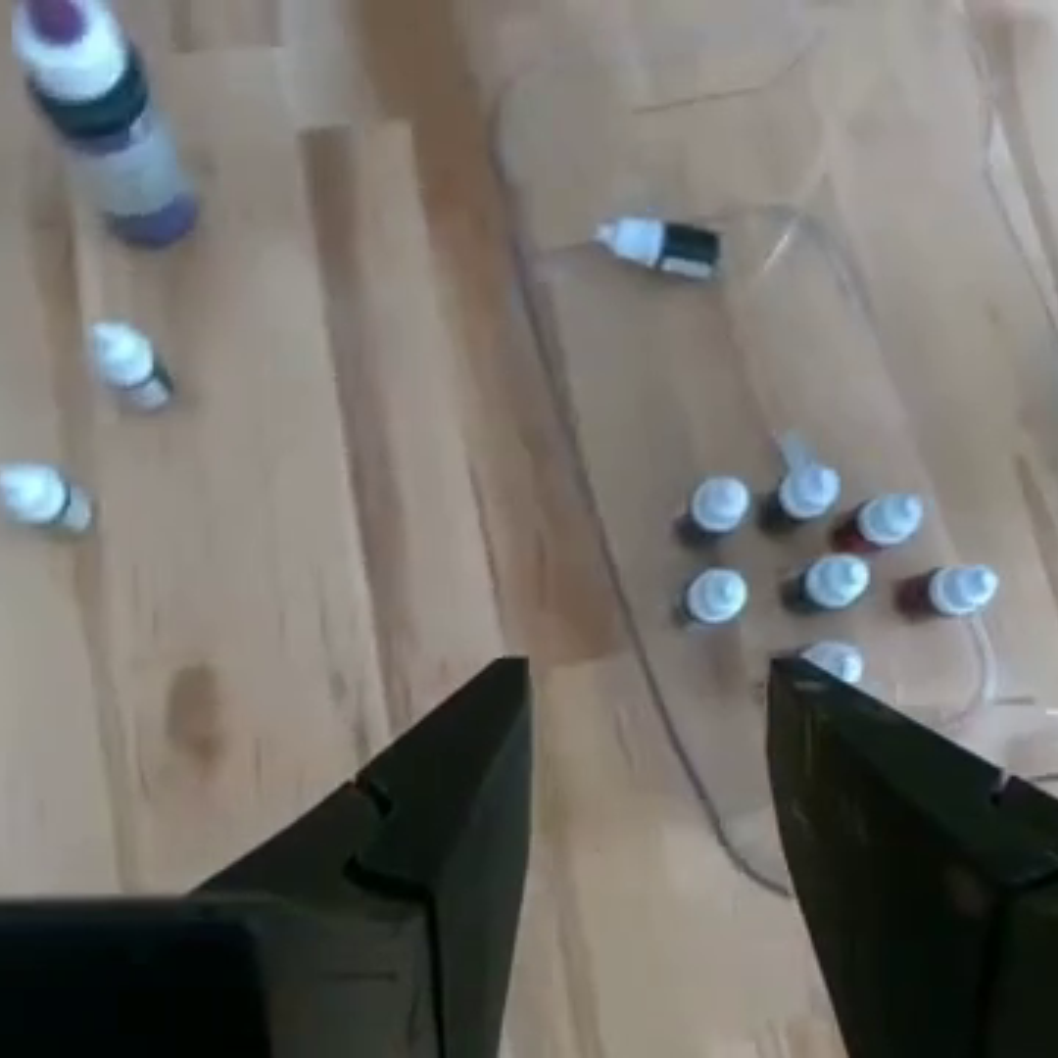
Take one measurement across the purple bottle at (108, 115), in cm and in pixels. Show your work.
Real span ≈ 2.9 cm
Edge pixels: (63, 138), (147, 96)
Apparent span = sqrt((147 - 63)^2 + (138 - 96)^2) = 94 px
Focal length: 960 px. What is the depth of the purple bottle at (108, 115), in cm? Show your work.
Depth = focal length * real span / apparent span = 960 * 2.9 / 94 = 29.6 cm
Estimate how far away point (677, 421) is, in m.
0.377
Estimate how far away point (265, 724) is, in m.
0.329
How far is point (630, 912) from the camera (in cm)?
33.4
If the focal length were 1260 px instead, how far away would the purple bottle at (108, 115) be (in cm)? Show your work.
Depth = focal length * real span / apparent span = 1260 * 2.9 / 94 = 38.9 cm
